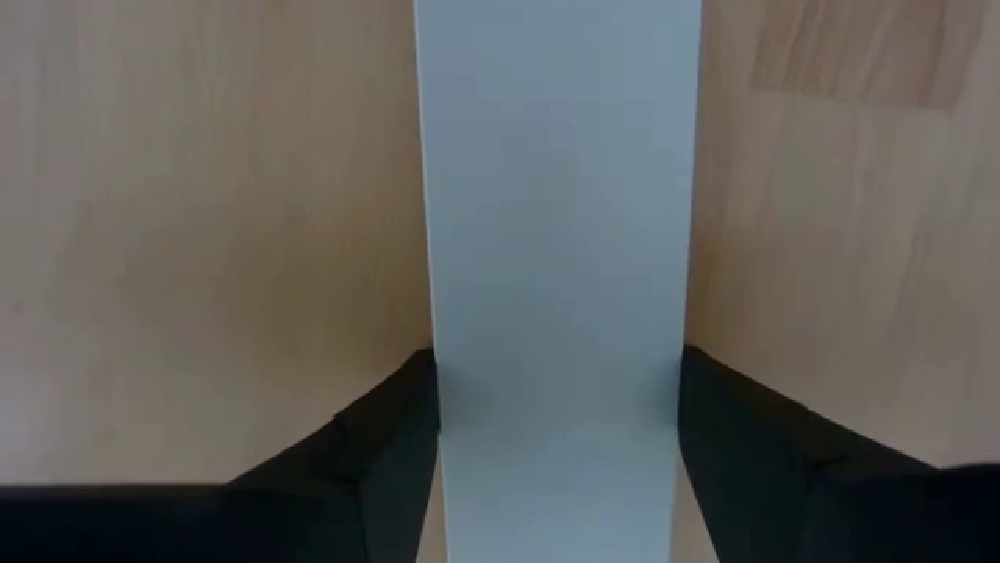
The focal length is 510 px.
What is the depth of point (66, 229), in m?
0.100
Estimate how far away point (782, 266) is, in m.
0.107
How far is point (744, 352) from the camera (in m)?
0.111
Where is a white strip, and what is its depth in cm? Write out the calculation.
Location: (560, 77)
Edges: (432, 281), (685, 281)
Apparent size = 685 - 432 = 253 px
Physical size: about 4.8 cm
Depth = focal length * physical size / apparent size = 510 * 4.8 / 253 = 9.7 cm
